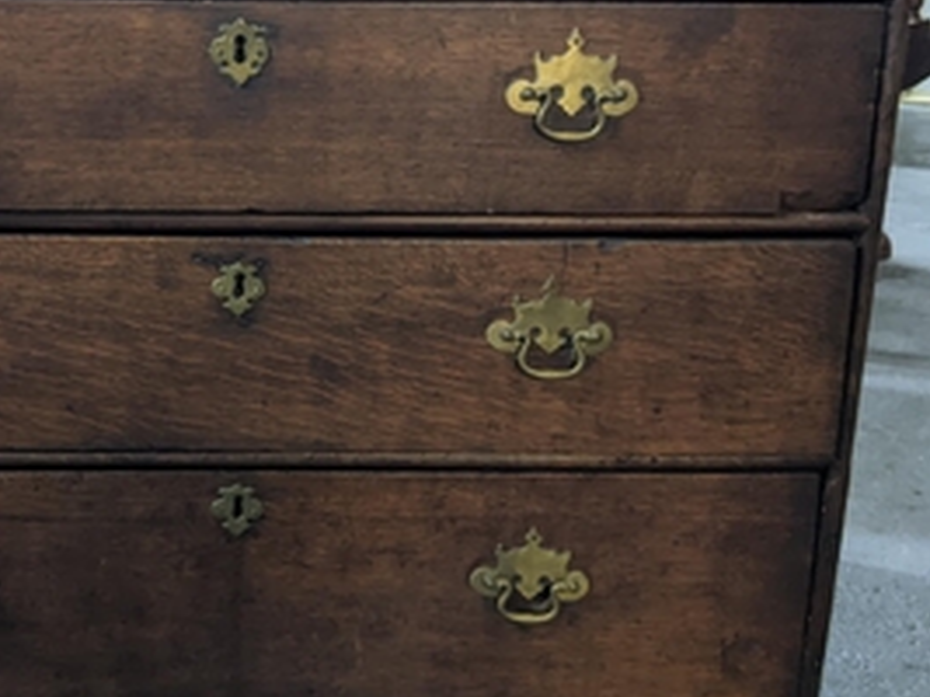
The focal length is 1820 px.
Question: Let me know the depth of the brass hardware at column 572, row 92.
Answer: 1.28 meters

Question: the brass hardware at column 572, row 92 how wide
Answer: 0.09 meters

